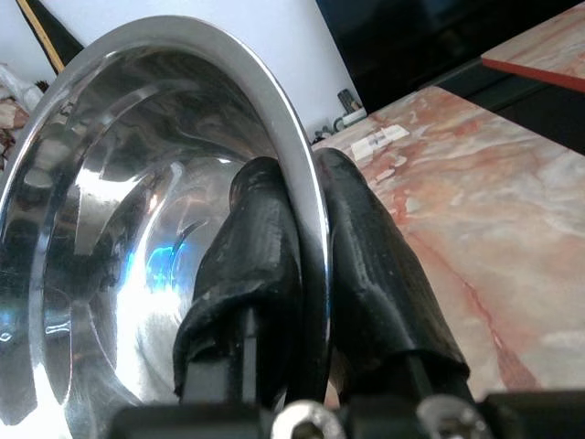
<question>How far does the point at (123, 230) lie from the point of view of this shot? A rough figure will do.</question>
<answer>It's 0.15 meters away.</answer>
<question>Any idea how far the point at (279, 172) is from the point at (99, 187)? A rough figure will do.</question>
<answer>roughly 0.11 meters</answer>
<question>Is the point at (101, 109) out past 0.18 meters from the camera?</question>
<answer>no</answer>
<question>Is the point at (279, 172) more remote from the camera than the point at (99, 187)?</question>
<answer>no</answer>
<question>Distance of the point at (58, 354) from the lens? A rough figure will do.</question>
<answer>0.14 meters from the camera.</answer>
